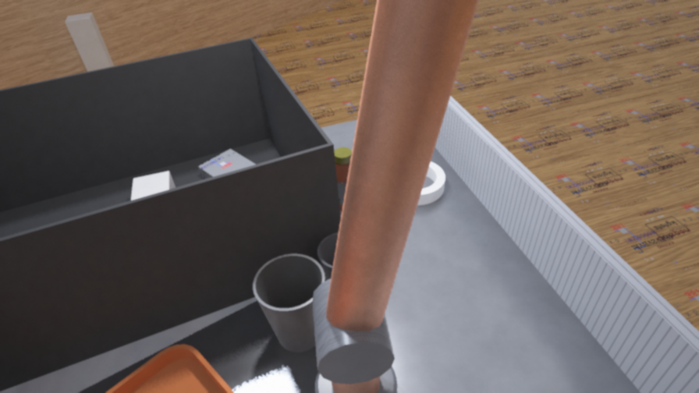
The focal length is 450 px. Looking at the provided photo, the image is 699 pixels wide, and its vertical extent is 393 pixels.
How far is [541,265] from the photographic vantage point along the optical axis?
0.65 metres

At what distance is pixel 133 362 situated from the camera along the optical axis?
586 millimetres

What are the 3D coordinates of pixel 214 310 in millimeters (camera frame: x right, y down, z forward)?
(-190, 161, 637)

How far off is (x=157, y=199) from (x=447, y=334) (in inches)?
15.54

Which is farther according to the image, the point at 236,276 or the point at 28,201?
the point at 28,201

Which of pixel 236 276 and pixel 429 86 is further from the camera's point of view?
pixel 236 276

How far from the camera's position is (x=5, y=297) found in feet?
1.61

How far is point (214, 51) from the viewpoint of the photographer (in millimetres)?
818

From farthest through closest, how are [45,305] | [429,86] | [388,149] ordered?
1. [45,305]
2. [388,149]
3. [429,86]

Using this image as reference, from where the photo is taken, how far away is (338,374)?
42.3cm

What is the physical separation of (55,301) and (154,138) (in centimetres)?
41.9

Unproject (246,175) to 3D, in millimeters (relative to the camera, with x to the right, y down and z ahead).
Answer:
(-120, -24, 526)

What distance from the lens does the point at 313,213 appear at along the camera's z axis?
605mm

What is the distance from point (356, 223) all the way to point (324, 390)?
269 millimetres

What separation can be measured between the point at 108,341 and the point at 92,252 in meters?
0.16

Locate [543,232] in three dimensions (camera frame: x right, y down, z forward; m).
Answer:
(0.270, 0.051, 0.630)

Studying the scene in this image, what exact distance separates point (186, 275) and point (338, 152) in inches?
11.81

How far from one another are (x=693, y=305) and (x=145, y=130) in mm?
1898

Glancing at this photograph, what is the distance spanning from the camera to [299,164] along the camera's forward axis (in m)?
0.55

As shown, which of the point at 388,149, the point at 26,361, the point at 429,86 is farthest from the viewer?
the point at 26,361

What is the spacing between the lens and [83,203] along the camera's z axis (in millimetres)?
838

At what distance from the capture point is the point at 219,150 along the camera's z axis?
36.97 inches
